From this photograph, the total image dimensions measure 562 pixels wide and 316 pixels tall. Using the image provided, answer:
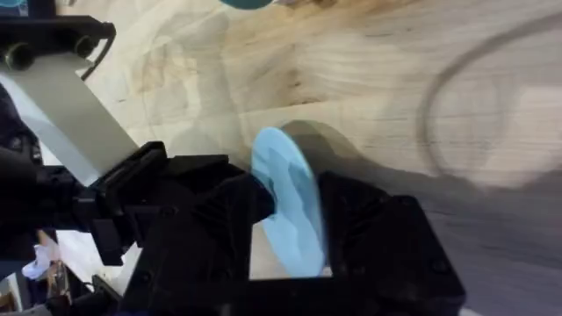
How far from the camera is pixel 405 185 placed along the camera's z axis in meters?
0.191

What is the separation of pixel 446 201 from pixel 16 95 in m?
0.281

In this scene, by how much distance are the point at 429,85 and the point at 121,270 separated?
0.658 meters

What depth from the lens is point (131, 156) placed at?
26.8 cm

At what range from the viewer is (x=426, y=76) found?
173mm

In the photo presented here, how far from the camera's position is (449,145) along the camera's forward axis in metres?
0.170

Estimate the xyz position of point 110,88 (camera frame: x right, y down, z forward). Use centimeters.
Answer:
(-28.4, -10.6, 52.2)

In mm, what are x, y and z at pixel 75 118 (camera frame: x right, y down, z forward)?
(-157, -26, 241)

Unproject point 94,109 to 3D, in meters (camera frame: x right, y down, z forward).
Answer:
(-0.155, -0.036, 0.261)

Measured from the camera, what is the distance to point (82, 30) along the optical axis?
273 mm

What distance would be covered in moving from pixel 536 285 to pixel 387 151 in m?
0.096

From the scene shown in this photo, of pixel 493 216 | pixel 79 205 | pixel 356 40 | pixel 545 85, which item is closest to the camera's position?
pixel 545 85

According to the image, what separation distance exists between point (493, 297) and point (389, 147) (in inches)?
3.73

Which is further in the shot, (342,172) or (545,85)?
(342,172)

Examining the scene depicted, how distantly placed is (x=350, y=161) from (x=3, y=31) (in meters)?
0.244

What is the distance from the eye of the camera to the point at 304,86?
0.770 ft

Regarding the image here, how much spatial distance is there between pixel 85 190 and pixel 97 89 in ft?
1.377

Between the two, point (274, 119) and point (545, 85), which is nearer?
point (545, 85)

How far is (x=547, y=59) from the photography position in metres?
0.137

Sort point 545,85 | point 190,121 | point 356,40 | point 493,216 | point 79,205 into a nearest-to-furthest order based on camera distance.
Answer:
point 545,85 < point 493,216 < point 356,40 < point 79,205 < point 190,121

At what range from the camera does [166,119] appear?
1.307 feet

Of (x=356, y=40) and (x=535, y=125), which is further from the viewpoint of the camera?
(x=356, y=40)

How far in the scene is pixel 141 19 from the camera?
40.4 centimetres
